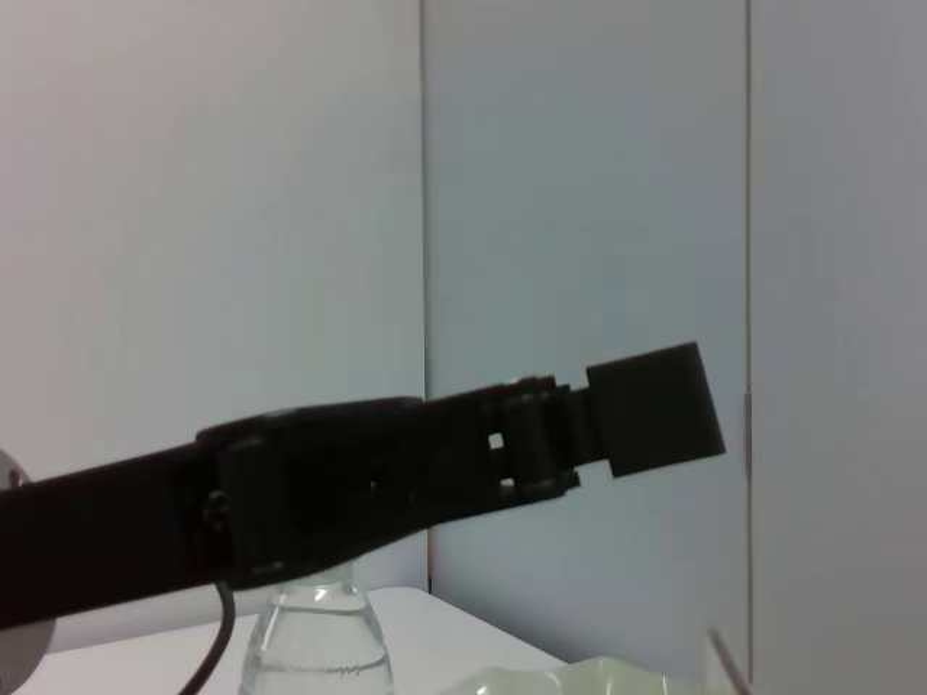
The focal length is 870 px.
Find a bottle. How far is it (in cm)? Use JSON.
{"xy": [316, 637], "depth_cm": 33.0}
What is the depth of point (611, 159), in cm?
61.6
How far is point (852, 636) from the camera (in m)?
0.47
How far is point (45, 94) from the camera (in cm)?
65.9
